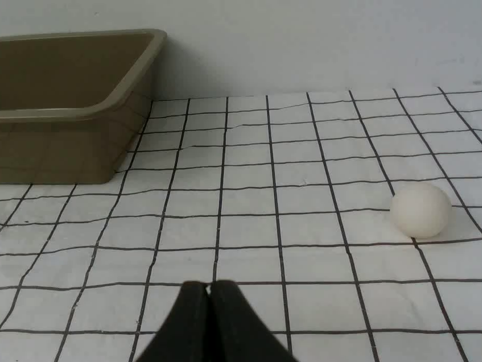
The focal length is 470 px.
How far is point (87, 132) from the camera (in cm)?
40.5
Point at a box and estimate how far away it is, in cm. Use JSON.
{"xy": [8, 150], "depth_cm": 43.7}
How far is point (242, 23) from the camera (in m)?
0.54
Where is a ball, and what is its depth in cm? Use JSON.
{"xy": [420, 210], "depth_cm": 33.5}
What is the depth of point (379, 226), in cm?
36.3
